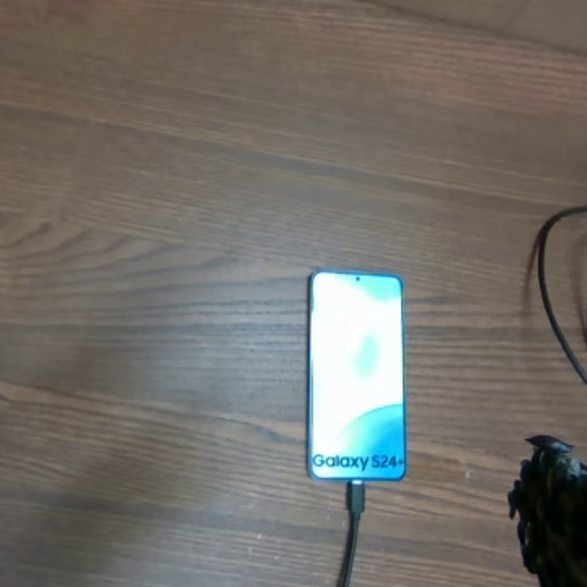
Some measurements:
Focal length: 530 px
longest extent of the phone at pixel (357,406): 16 cm
the phone at pixel (357,406) - width: 7 cm
